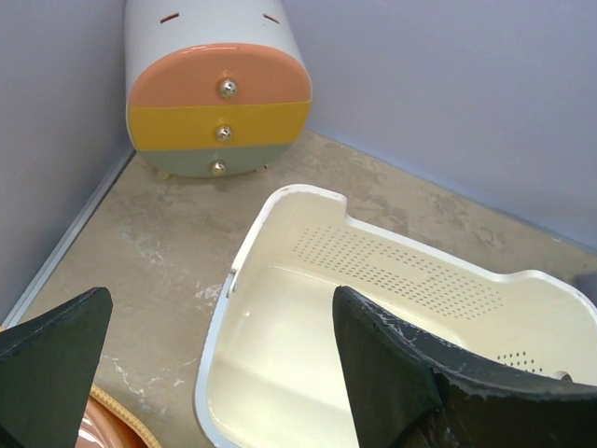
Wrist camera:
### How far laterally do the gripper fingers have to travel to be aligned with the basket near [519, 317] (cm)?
Right 30.9 cm

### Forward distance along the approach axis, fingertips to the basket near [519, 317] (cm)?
13.6 cm

